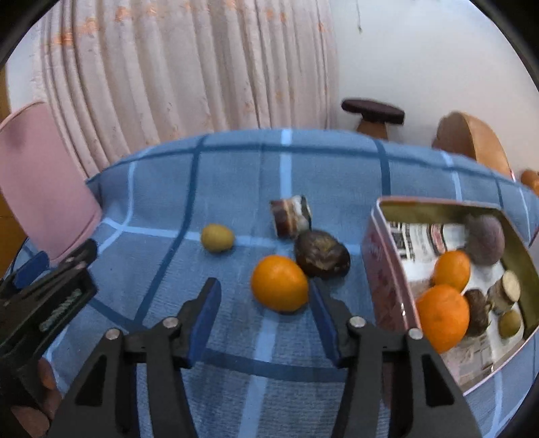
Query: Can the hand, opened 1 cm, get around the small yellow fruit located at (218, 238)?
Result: no
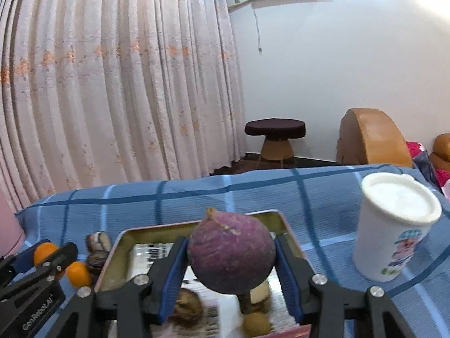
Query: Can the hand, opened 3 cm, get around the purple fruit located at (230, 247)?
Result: no
